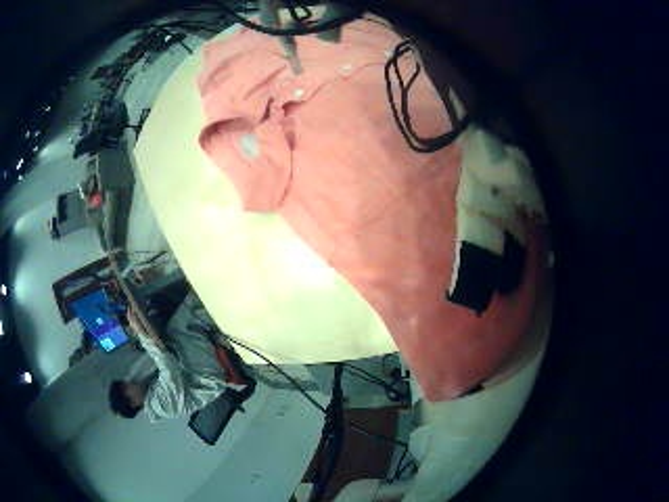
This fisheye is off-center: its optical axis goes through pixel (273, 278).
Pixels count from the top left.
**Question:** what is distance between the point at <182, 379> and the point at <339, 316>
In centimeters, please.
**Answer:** Around 105.3 cm

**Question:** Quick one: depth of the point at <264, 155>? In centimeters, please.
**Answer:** Around 16.7 cm

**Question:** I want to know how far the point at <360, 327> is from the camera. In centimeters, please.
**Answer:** Around 20.6 cm

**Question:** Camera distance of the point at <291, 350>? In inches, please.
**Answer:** Around 11.6 in

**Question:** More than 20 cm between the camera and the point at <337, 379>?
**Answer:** Yes

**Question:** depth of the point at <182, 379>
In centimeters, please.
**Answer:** Around 78.8 cm

